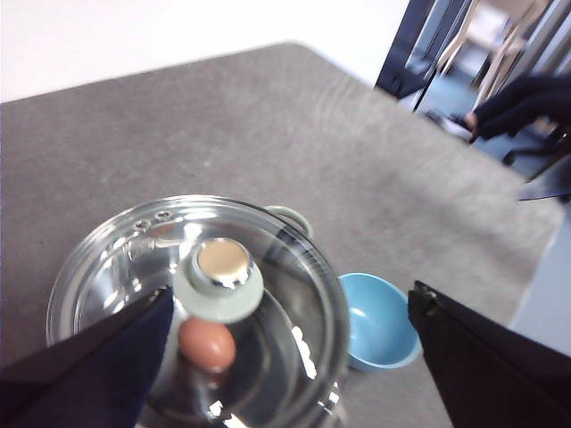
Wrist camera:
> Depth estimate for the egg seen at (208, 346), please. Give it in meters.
About 0.373 meters
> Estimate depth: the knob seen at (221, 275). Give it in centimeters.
About 30.1 centimeters
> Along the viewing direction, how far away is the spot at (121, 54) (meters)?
About 0.761 meters
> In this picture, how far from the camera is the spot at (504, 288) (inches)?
About 24.9 inches
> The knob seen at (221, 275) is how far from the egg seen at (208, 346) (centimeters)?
About 10.7 centimeters
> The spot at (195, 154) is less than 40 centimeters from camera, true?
No
